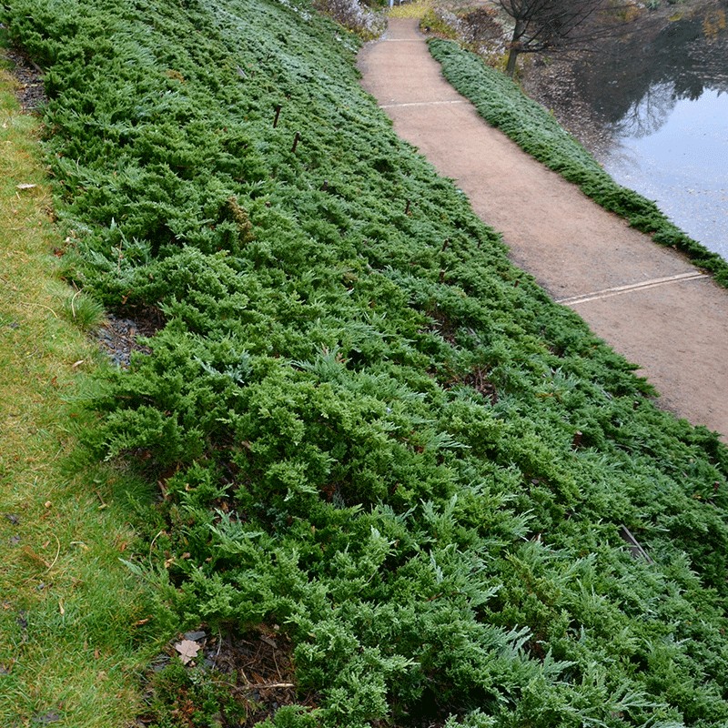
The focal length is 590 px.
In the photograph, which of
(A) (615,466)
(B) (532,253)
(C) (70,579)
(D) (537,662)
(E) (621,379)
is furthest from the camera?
(B) (532,253)

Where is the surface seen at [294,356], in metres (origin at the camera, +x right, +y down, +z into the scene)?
(-0.53, -0.06, 4.50)

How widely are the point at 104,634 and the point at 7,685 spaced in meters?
0.40

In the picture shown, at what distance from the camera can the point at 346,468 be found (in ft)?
12.4

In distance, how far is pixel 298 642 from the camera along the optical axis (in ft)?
9.59

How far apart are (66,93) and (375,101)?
10.7 meters

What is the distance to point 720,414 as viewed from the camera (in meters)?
7.53

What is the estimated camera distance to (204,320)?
4.38 meters

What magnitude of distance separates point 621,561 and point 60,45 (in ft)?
24.4

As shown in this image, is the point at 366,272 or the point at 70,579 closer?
the point at 70,579

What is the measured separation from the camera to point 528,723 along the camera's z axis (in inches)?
118

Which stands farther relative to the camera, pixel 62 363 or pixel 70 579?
pixel 62 363

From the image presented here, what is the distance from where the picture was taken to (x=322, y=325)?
502 centimetres

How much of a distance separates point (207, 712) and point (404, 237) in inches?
238

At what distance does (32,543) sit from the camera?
2916mm

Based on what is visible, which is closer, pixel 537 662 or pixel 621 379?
pixel 537 662

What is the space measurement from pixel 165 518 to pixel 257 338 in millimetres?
1559

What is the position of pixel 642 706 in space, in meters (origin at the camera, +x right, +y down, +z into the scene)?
(1.68, 2.07, 3.58)

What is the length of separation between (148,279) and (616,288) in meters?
7.85

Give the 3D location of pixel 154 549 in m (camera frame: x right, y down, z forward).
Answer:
(-1.10, 0.97, 3.11)

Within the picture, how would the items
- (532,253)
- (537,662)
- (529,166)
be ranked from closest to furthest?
(537,662) → (532,253) → (529,166)

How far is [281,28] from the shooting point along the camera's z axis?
1592 cm

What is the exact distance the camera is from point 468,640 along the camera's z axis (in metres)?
3.16
